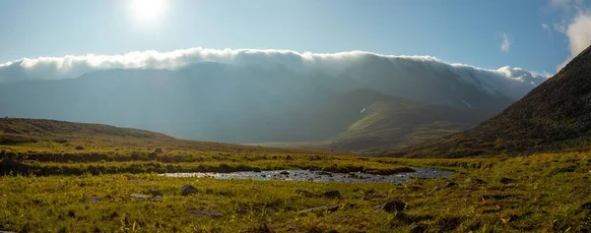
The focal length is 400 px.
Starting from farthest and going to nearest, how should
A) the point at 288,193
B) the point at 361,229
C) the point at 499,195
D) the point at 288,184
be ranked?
1. the point at 288,184
2. the point at 288,193
3. the point at 499,195
4. the point at 361,229

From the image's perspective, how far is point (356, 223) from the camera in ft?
63.7

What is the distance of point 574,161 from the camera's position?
129ft

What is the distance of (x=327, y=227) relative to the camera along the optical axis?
18891 mm

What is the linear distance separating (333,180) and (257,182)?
1482 cm

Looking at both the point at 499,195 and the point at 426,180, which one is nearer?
the point at 499,195

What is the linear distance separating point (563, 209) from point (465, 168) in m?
66.4

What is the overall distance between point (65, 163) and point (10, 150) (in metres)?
11.9

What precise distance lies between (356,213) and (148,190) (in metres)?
16.8

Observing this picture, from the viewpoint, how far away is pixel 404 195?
2978cm

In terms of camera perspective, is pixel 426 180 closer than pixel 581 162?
No

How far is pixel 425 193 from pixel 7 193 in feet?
95.5

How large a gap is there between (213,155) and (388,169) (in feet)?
108

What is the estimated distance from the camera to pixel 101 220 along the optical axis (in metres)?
20.9

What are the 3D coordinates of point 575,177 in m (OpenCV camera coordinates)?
(19.09, 4.16, 27.12)

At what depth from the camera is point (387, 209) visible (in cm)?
2233

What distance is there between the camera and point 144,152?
66.4 metres

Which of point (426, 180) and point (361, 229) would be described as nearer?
point (361, 229)

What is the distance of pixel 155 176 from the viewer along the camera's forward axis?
4272cm

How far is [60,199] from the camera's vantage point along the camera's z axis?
2528 cm

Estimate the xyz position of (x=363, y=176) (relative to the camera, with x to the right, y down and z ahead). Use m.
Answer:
(10.59, 9.30, 61.62)

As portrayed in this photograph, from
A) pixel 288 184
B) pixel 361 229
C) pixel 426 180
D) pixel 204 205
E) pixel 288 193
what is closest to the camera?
pixel 361 229

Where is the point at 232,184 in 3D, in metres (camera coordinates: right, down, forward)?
(-5.93, 6.44, 37.75)
